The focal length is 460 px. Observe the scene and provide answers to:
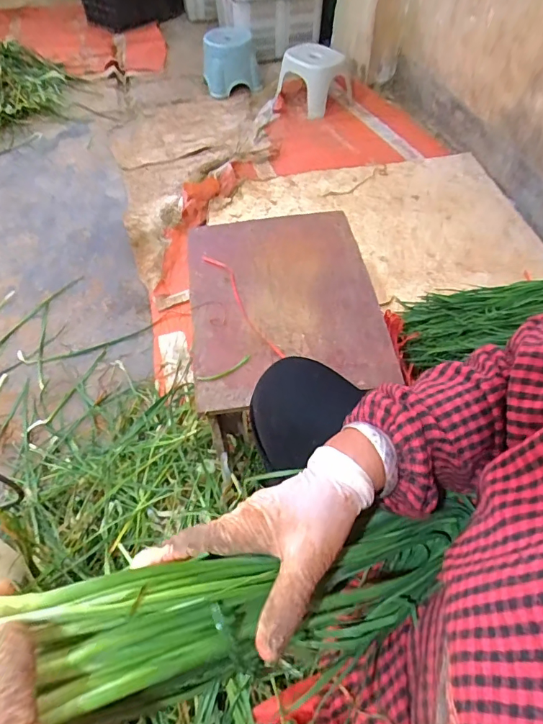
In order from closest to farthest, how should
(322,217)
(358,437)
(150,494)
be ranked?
1. (358,437)
2. (150,494)
3. (322,217)

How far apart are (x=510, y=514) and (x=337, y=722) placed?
0.245 metres

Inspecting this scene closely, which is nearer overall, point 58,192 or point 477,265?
point 477,265

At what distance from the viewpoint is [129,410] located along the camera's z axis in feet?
3.544

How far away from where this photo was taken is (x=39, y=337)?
4.159 feet

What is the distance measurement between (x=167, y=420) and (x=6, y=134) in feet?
6.670

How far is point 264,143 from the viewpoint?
2012 mm

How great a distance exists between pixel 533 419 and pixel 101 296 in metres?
1.304

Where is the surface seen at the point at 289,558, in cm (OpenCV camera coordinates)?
(1.2, 12.9, 29.9)

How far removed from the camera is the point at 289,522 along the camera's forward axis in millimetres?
310

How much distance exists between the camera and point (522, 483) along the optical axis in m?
0.277

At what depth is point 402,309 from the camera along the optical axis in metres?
1.248

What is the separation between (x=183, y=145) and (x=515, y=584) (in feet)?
7.583

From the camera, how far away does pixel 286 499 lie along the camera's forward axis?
0.325 metres

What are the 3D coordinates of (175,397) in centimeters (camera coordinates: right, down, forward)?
(-22.9, 8.5, 108.7)

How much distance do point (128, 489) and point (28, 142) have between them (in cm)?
216.3

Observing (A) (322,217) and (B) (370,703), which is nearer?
(B) (370,703)

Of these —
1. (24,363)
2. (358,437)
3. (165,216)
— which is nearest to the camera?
(358,437)

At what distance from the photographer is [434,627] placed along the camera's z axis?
0.339 meters

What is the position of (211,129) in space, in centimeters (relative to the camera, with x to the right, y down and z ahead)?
(-30.7, -118.8, 233.0)

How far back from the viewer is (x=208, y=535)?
0.317 meters

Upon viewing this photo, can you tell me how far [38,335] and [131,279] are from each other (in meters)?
0.326

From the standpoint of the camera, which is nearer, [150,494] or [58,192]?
[150,494]
